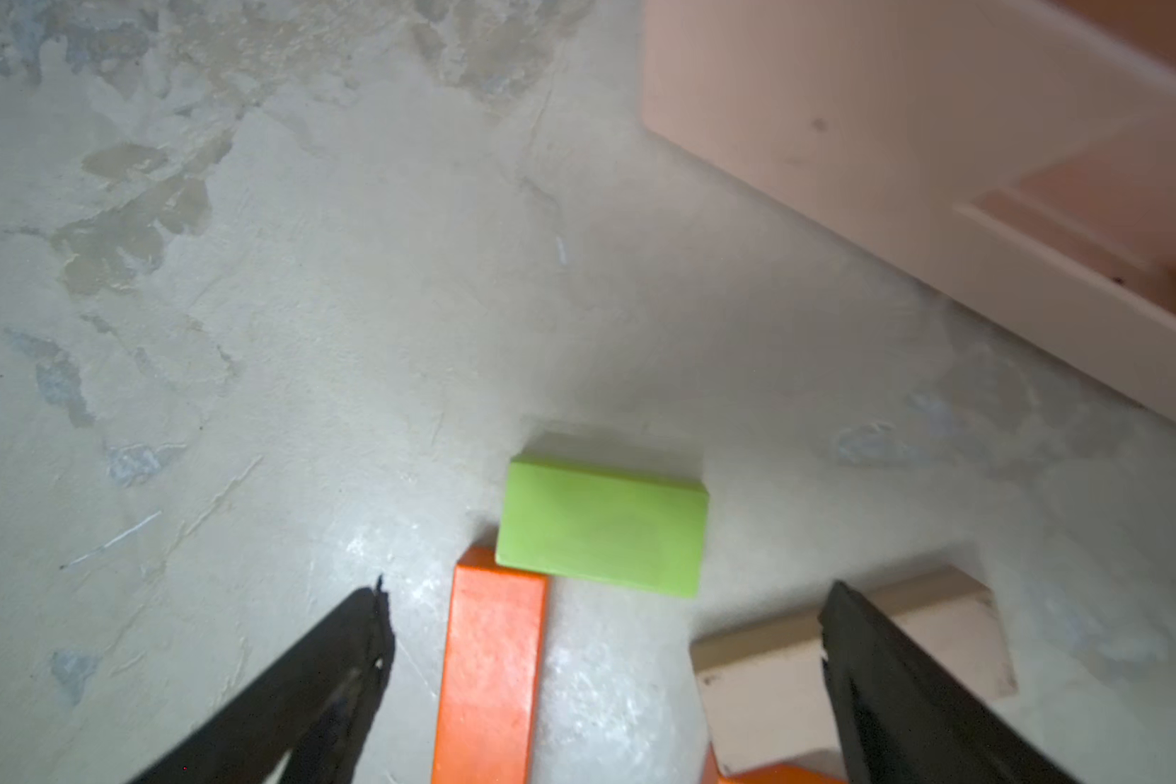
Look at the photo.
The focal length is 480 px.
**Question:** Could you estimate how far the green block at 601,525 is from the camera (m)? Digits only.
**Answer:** 0.144

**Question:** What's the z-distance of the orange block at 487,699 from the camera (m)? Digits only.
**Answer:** 0.147

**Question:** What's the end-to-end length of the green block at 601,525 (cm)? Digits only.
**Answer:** 6.1

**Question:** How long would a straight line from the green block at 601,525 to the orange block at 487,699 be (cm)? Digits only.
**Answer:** 6.2

